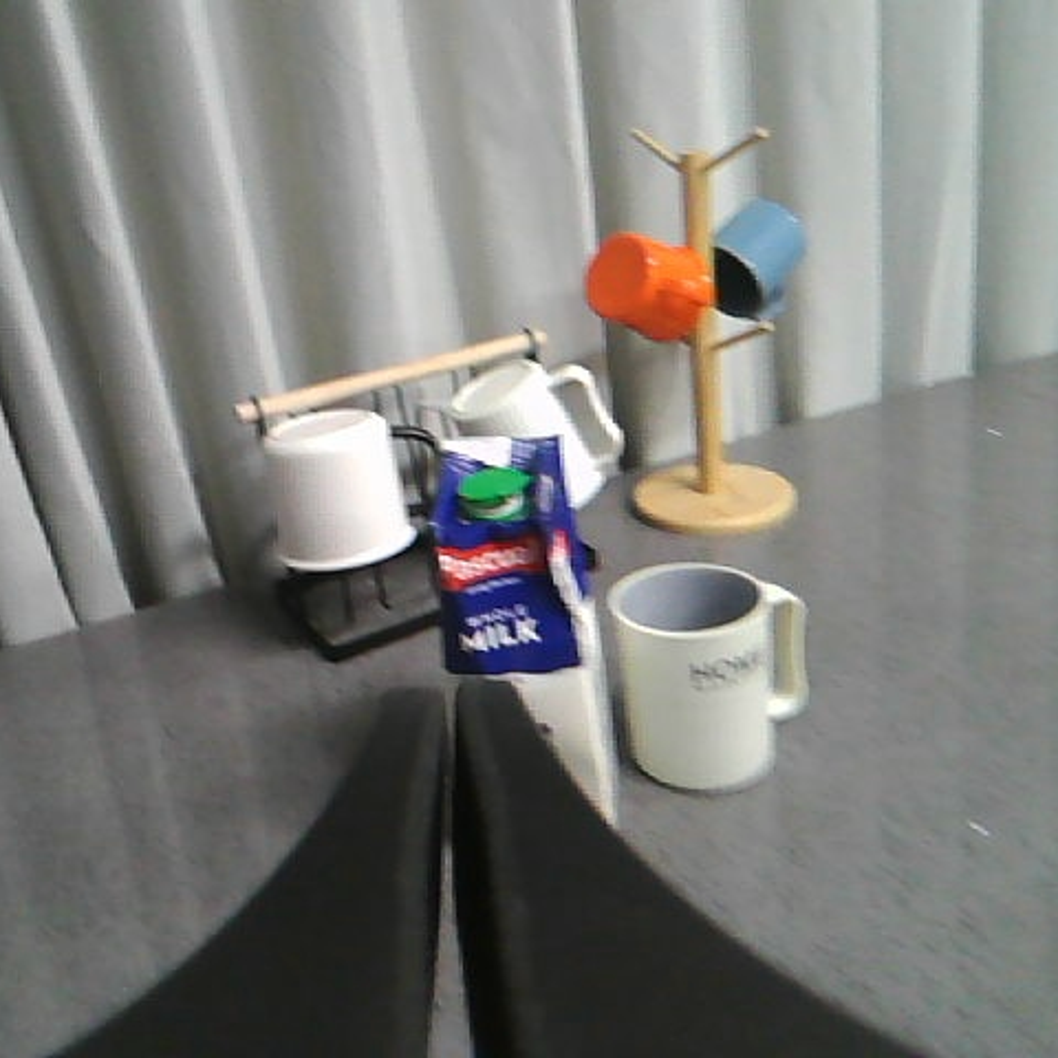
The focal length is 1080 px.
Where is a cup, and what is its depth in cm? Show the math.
Pixel: (708, 638)
Endpoints: (707, 565), (707, 790)
Size in pixels = 790 - 565 = 225 px
Real size ≈ 12.4 cm
Distance = focal length * real size / size in pixels = 1080 * 12.4 / 225 = 59.5 cm
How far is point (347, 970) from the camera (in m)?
0.066
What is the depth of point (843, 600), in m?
0.723
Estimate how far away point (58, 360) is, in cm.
81.4
